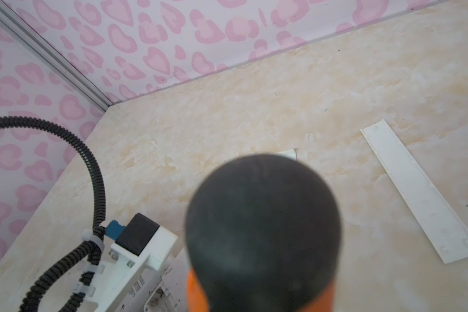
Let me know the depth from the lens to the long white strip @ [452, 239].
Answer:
19.8 centimeters
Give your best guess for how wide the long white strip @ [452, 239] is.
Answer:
3.0 centimeters
